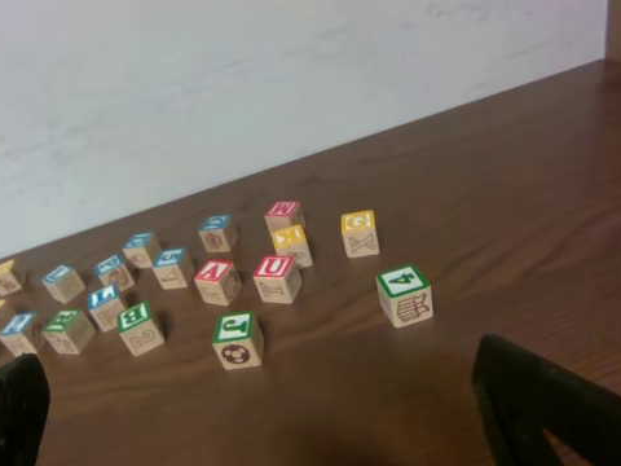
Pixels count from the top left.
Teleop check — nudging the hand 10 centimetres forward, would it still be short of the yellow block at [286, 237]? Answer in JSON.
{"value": true}
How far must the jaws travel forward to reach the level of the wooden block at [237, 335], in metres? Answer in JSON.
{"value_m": 0.179}
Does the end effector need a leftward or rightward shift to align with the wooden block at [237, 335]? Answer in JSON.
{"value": "left"}
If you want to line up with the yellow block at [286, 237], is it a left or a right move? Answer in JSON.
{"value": "right"}
